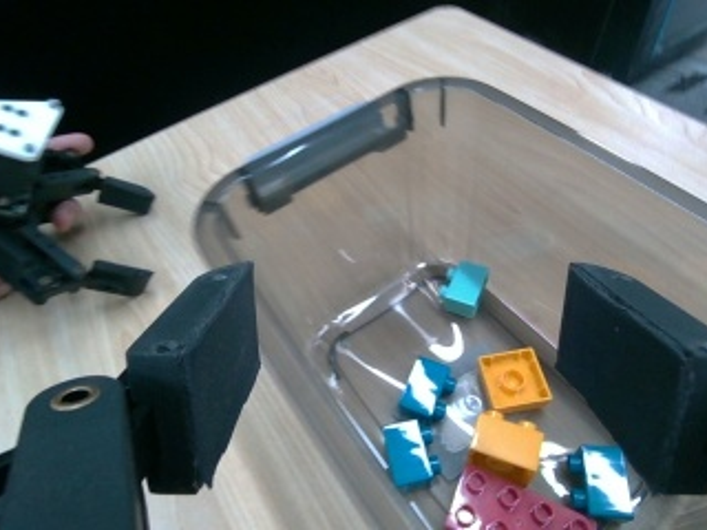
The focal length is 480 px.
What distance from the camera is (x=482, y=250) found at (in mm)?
305

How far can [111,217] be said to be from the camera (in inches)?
16.22

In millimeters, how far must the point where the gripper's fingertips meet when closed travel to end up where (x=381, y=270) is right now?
216

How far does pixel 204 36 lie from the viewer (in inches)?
37.51

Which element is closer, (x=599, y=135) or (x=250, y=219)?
(x=250, y=219)

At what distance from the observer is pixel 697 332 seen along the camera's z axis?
7.1 centimetres

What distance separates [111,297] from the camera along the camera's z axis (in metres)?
0.357

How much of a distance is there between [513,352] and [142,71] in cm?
91.1

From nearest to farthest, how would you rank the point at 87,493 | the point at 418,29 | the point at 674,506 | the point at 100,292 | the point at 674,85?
the point at 87,493 < the point at 674,506 < the point at 100,292 < the point at 418,29 < the point at 674,85

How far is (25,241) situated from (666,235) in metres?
0.355

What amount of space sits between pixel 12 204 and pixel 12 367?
4.43 inches

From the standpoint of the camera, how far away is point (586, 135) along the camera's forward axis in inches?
15.75

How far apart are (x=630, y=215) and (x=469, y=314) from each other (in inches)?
4.65

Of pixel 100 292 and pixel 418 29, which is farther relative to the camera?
pixel 418 29

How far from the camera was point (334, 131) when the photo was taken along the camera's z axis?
245 millimetres

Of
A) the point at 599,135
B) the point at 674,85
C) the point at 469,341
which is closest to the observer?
the point at 469,341

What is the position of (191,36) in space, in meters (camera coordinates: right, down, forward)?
(-0.314, -0.444, 0.937)

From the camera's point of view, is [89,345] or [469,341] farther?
[89,345]

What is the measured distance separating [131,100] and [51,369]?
751 millimetres

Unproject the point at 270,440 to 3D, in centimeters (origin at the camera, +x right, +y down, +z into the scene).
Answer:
(-4.7, 10.0, 27.6)

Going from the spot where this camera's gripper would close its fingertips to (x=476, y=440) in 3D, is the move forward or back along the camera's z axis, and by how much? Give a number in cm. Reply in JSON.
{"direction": "forward", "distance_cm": 11.3}

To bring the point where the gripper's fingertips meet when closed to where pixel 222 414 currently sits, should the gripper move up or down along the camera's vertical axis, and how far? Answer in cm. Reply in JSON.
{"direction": "down", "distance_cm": 1.8}

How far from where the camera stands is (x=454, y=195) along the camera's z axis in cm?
29.4

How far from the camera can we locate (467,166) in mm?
273

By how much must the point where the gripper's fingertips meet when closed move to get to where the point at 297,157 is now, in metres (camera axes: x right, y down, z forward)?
(-0.040, -0.059, 0.126)

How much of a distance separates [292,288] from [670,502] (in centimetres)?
22.3

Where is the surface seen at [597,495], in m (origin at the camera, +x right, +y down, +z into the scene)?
(0.113, 0.107, 0.218)
